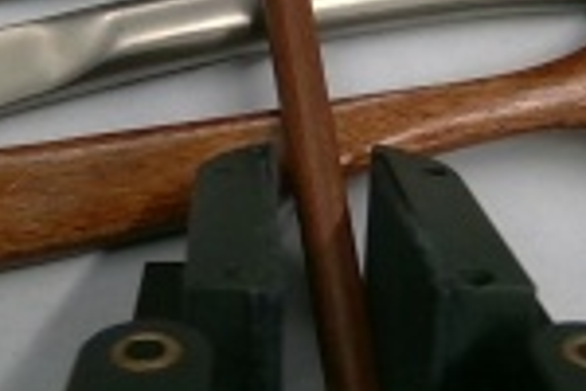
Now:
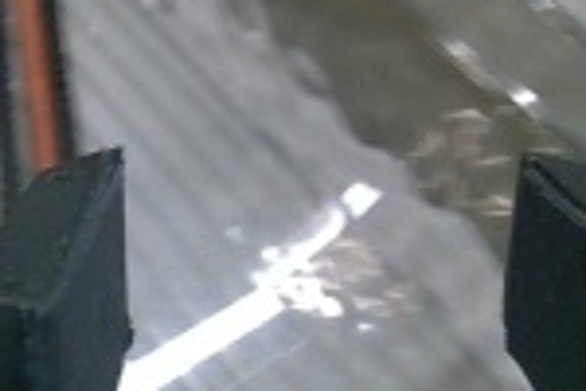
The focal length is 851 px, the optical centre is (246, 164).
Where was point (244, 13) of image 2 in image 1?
out of view
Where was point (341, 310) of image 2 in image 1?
out of view
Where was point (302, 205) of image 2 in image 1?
out of view
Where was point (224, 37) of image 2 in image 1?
out of view
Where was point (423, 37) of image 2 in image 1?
out of view
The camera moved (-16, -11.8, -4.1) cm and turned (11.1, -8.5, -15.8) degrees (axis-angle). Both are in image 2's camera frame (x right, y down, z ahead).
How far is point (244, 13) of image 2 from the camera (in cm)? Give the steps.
In image 1: out of view, so can't triangulate
Depth: about 21.6 cm
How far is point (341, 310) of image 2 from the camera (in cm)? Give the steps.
In image 1: out of view, so can't triangulate
Depth: about 20.9 cm
